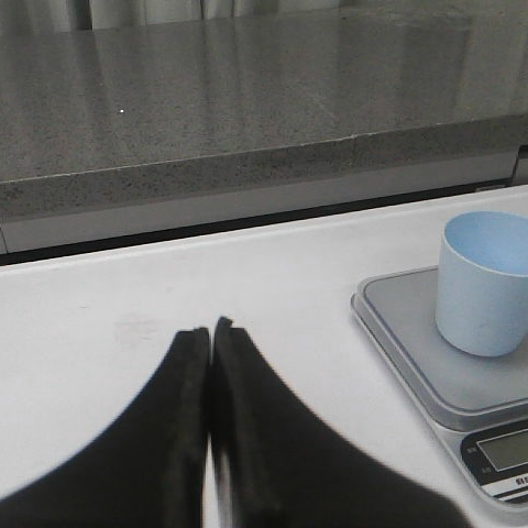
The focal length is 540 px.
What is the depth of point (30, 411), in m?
0.41
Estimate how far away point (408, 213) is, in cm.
61.4
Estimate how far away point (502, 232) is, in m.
0.38
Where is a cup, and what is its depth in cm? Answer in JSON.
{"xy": [495, 282], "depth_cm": 33.8}
